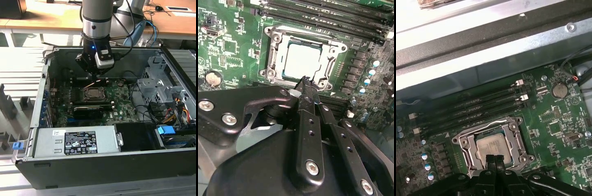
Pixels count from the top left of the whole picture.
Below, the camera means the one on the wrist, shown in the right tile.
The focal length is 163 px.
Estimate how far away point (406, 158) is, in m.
0.224
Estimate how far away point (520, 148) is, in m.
0.220
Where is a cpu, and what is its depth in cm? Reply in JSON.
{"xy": [492, 148], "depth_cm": 21.8}
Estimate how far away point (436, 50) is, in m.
0.078
